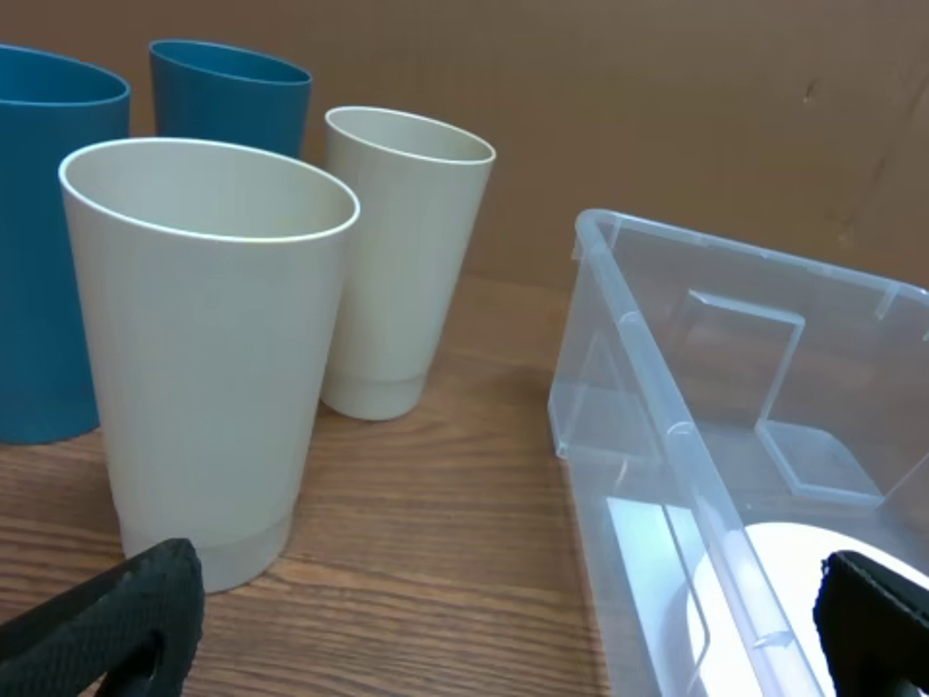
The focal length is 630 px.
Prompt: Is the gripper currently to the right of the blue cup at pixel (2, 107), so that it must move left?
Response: Yep.

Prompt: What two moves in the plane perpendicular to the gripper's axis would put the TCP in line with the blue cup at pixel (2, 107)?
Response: Move 182 mm left and 53 mm up.

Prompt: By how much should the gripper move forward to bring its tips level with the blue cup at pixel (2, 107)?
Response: Looks like 165 mm.

